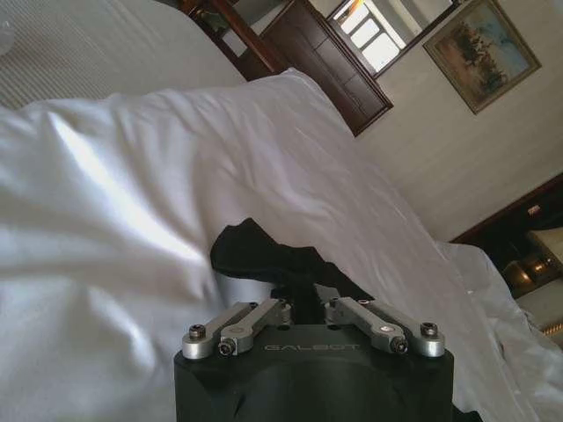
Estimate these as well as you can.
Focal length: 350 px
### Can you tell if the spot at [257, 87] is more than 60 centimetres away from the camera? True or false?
True.

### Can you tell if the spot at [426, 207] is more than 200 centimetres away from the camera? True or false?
True.

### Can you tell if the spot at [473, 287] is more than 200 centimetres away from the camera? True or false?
False.

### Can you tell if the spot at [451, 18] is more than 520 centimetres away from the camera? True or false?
False.

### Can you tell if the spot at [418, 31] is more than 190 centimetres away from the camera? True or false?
True.

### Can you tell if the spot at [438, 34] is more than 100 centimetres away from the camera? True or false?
True.

